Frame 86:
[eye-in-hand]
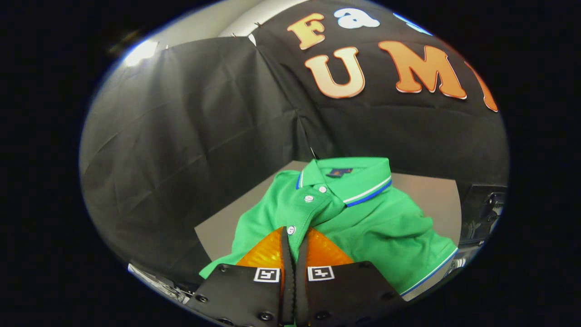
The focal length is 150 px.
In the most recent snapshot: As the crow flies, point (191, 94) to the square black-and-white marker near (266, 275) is 94 cm.
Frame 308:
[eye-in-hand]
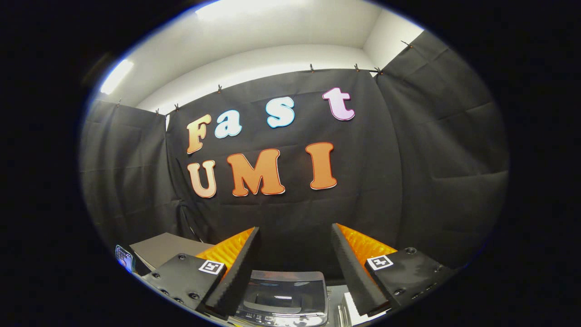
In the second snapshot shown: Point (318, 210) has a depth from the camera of 89 cm.
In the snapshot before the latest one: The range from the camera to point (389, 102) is 54 cm.
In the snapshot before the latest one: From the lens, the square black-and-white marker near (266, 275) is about 6 cm away.
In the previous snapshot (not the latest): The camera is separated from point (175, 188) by 62 cm.
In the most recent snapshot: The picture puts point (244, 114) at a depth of 100 cm.
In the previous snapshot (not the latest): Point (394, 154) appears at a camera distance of 69 cm.
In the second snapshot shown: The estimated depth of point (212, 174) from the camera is 102 cm.
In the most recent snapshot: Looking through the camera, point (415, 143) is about 69 cm away.
